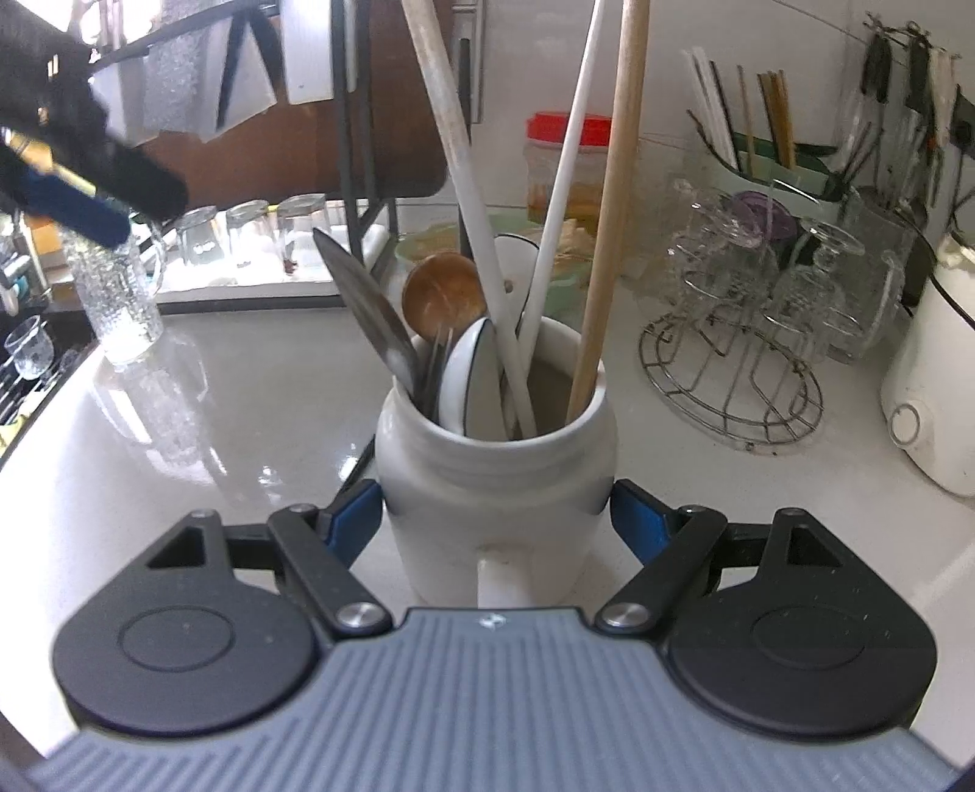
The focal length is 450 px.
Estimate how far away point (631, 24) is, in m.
0.082
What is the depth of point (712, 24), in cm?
33.1
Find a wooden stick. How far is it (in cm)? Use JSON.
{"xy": [627, 100], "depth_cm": 8.9}
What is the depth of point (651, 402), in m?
0.314
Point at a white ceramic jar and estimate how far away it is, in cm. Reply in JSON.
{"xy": [492, 523], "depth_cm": 10.7}
